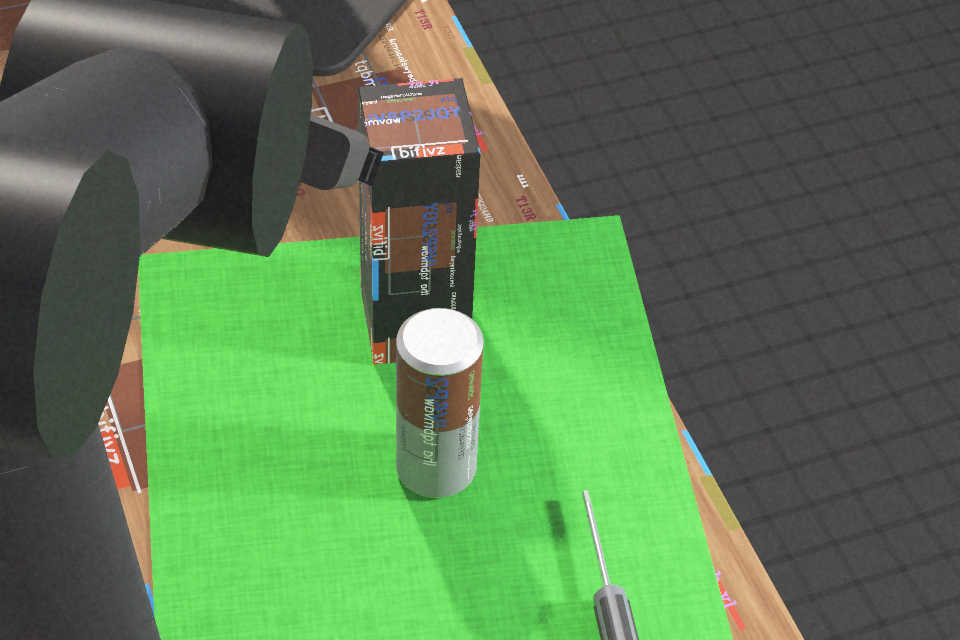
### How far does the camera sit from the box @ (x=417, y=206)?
1.25 m

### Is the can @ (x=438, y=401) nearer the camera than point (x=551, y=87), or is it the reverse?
The can @ (x=438, y=401)

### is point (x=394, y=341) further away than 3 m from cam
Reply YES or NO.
NO

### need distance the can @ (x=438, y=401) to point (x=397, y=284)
0.12 m

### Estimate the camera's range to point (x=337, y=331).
1.38 m

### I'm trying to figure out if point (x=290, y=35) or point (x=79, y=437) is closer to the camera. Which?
Point (x=79, y=437)

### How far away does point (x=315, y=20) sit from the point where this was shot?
1.58 m

